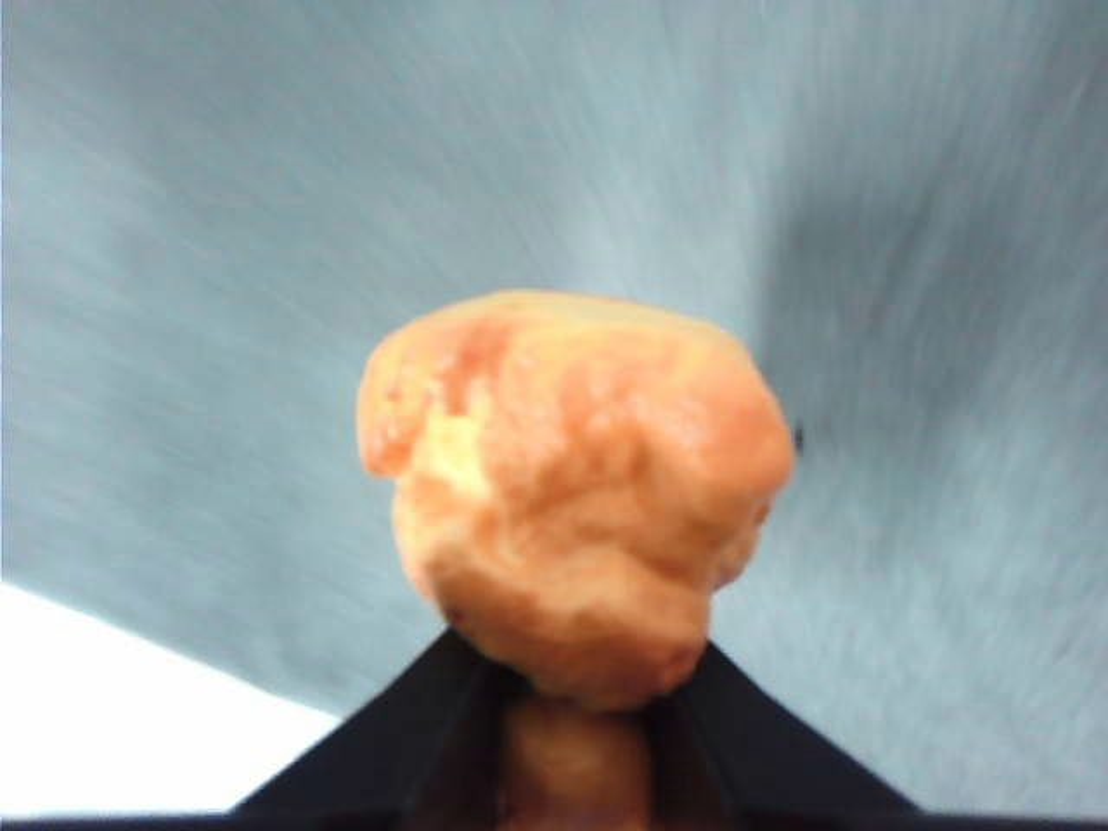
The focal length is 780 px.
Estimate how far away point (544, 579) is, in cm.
7.9
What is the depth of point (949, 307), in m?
0.20
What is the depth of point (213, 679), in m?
0.28
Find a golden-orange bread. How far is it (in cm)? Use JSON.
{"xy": [586, 450], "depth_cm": 8.0}
